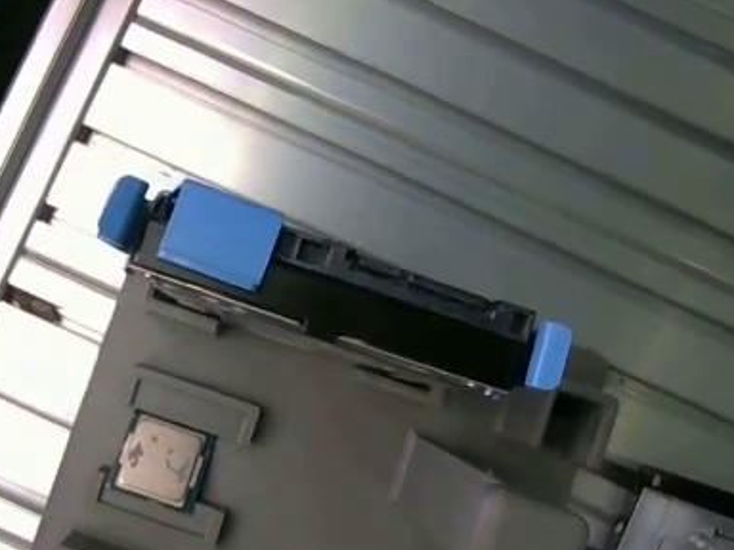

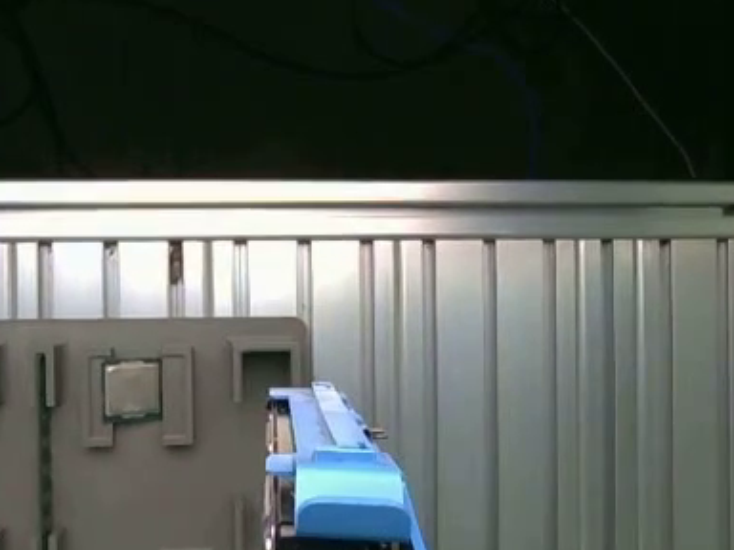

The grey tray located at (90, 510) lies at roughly 457 mm from the camera.
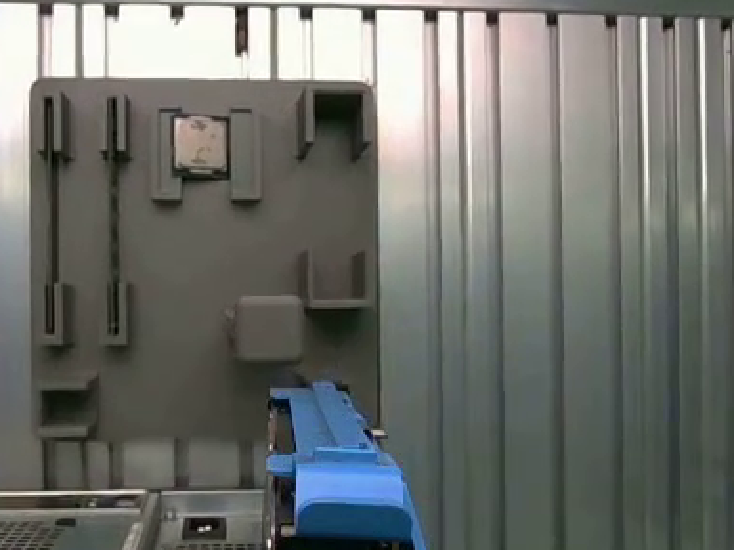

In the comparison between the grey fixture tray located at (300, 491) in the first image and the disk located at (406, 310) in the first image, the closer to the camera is the disk.
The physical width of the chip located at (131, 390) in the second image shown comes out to 34 mm.
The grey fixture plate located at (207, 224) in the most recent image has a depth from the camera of 456 mm.
